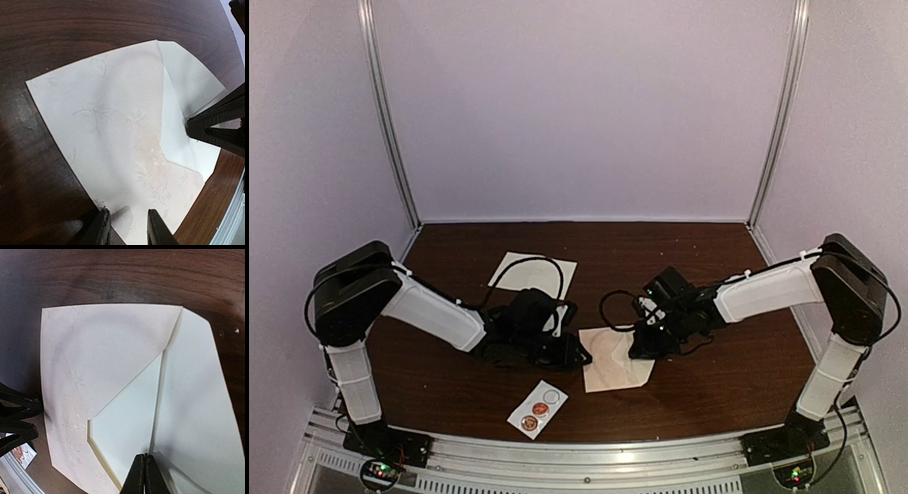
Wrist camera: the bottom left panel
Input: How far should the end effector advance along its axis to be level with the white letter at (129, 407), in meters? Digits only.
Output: 0.013
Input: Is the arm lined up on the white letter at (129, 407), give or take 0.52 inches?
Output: No.
